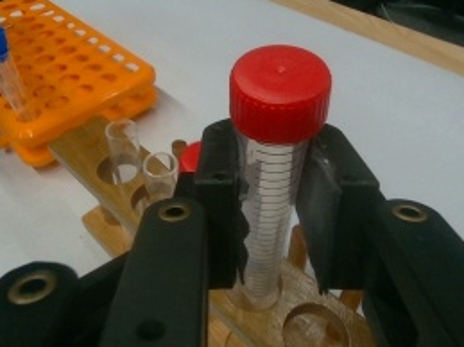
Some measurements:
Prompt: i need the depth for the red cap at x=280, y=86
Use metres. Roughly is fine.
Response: The depth is 0.07 metres.

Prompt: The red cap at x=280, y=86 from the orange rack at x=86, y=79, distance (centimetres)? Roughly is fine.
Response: My estimate is 29 centimetres.

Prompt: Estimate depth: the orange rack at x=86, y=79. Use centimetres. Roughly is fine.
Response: 32 centimetres from the camera.

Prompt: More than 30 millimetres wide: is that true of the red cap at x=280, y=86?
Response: no

